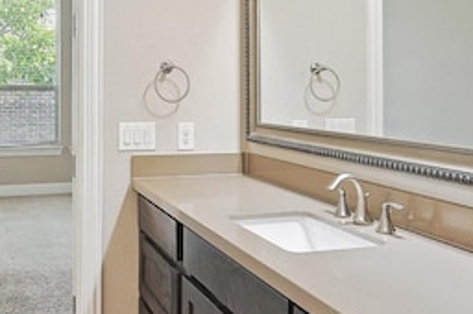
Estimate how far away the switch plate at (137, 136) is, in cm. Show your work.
Endpoints: (117, 136), (156, 136)
Real span: about 16.5 cm
Span in pixels = 156 - 117 = 39 px
Focal length: about 580 px
Distance = focal length * real span / span in pixels = 580 * 16.5 / 39 = 245.4 cm
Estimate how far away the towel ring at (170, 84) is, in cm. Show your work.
Endpoints: (171, 61), (171, 104)
Real span: about 18.7 cm
Span in pixels = 104 - 61 = 43 px
Distance = focal length * real span / span in pixels = 580 * 18.7 / 43 = 252.2 cm
